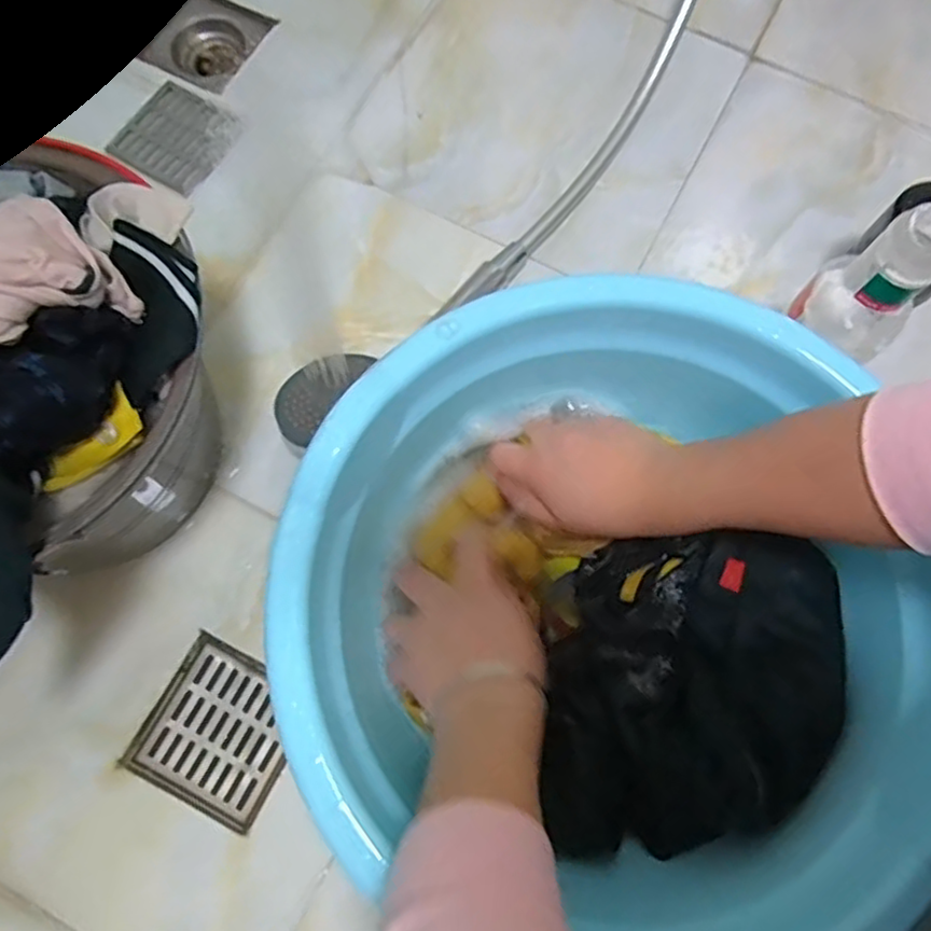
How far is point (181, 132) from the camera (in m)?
0.660
